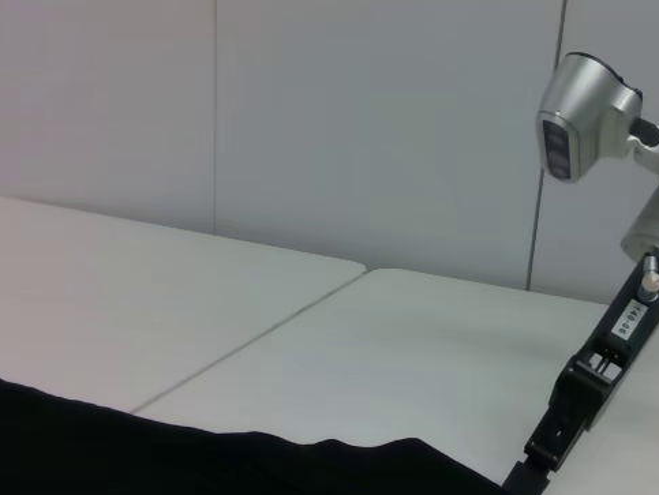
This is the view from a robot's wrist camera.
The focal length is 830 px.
distance from camera to the pale panelled wall at (273, 100)? No need to be exact.
37 inches
Which one is less deep in the scene, pixel (30, 285) or pixel (85, 123)?
Pixel (30, 285)
What's the length of the vector from pixel (49, 374) to the pale panelled wall at (273, 100)? No need to be exact.
18 inches
At what distance from the camera does pixel (519, 41) appear? No need to be exact.
33 inches
Compute the norm of the vector from pixel (475, 182) to pixel (519, 41). No need to be exact.
6 inches
camera distance: pixel (34, 98) less than pixel (475, 182)? Answer yes or no.
No
